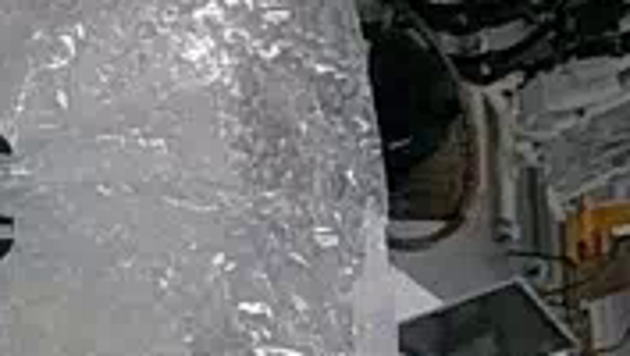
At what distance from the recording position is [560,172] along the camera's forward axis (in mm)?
5446

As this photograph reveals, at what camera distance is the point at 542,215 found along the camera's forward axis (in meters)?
5.445

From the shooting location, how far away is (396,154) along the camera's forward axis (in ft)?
4.530

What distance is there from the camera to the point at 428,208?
1.540 m

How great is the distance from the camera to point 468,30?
3.172 metres

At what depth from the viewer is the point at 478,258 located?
4.253m

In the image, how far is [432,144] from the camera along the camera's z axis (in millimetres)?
1392
